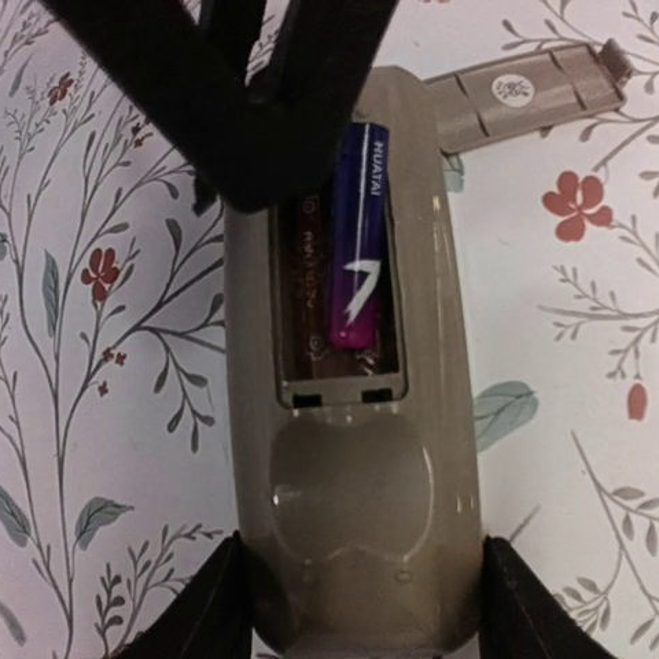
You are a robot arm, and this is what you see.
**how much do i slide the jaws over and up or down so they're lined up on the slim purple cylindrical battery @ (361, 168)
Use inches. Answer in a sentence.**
Getting the TCP in line with the slim purple cylindrical battery takes 0 inches left and 3 inches up.

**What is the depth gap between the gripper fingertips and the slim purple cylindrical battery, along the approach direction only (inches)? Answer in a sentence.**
The fingertips would draw level with the slim purple cylindrical battery after a forward move of 1 inch.

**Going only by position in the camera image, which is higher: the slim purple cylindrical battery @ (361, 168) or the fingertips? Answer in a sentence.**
In the camera image, the slim purple cylindrical battery @ (361, 168) appears higher than the fingertips.

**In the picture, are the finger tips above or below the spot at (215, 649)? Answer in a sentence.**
In the picture, the finger tips are above the spot at (215, 649).

